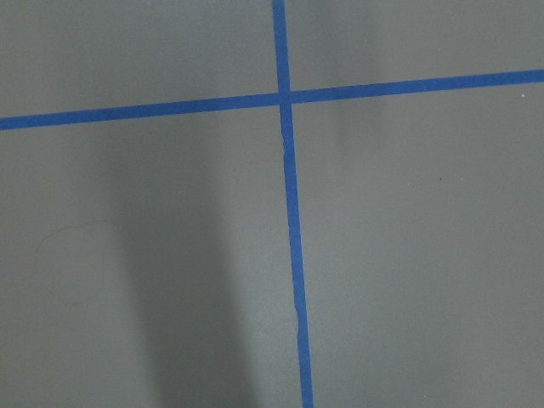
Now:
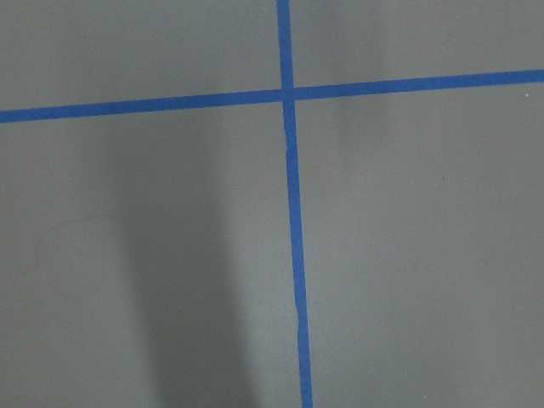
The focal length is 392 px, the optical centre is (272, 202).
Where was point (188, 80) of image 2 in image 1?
[184, 85]
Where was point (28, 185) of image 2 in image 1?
[26, 192]
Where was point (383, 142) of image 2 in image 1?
[380, 144]
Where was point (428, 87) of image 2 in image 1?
[424, 89]
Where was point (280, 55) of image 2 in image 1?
[277, 59]
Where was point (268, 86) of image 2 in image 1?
[264, 90]
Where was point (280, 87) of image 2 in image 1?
[276, 90]
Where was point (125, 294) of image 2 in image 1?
[125, 299]
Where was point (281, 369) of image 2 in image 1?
[282, 371]
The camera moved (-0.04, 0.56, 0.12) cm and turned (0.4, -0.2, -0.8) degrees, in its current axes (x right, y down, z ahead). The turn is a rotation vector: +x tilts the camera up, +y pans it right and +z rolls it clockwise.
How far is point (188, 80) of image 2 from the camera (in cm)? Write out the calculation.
Match in image 1: (184, 85)
Lens distortion: small
Without the rotation = (184, 85) rotated by (-0.4, 0.2, 0.8) degrees = (187, 87)
Disparity in y = 87 - 80 = 7 px, too small to triangulate
Depth by eye ~ 32.9 cm
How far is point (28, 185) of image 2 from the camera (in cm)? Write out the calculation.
Match in image 1: (26, 192)
Lens distortion: small
Without the rotation = (26, 192) rotated by (-0.4, 0.2, 0.8) degrees = (28, 191)
Disparity in y = 191 - 185 = 6 px, too small to triangulate
Depth by eye ~ 34.1 cm
